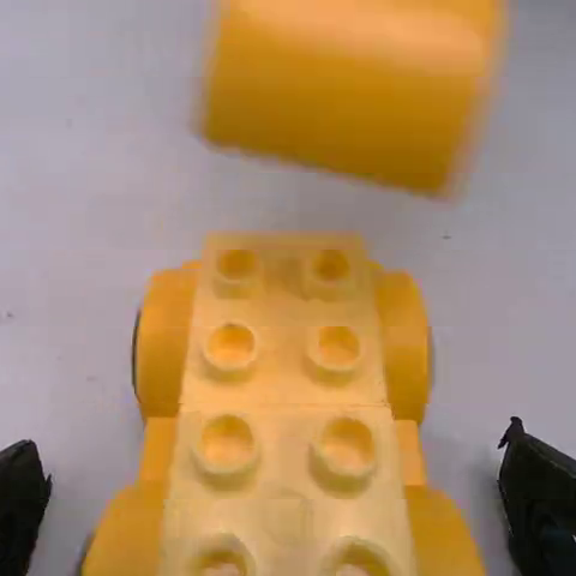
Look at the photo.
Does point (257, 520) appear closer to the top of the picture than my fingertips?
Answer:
no
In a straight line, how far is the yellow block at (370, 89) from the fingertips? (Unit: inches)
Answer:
3
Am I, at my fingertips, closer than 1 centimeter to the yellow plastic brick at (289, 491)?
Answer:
no
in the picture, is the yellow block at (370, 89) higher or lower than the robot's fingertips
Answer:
higher
